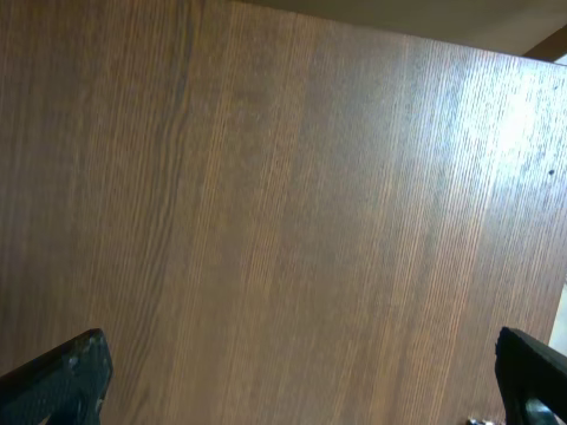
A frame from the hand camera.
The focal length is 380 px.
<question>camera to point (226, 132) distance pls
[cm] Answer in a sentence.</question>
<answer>Looking through the camera, point (226, 132) is about 35.2 cm away.</answer>
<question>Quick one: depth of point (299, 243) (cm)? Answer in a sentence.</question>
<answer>The distance between the lens and point (299, 243) is 36.0 cm.</answer>
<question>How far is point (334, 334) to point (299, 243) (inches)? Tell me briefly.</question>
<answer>Straight-line distance, point (334, 334) to point (299, 243): 3.8 in.</answer>
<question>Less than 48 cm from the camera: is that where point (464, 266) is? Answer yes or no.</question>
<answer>yes</answer>
